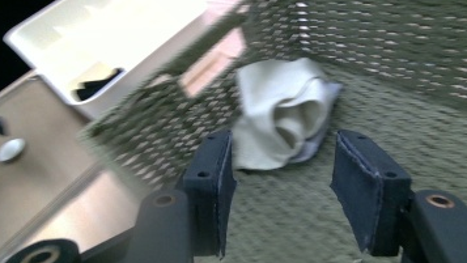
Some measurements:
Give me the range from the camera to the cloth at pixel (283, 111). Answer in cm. 25 cm
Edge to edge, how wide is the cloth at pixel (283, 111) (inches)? 3 in
